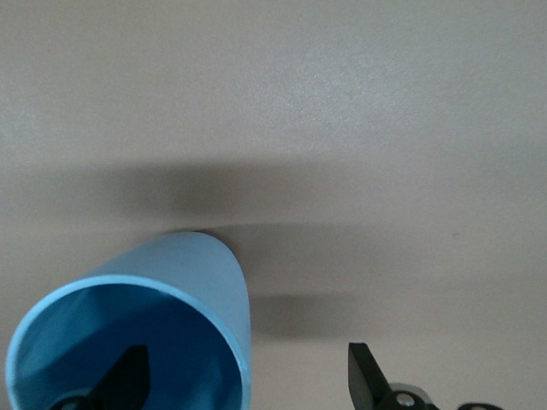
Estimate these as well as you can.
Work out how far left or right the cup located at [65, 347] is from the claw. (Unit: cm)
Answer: Roughly 7.3 centimetres to the left.
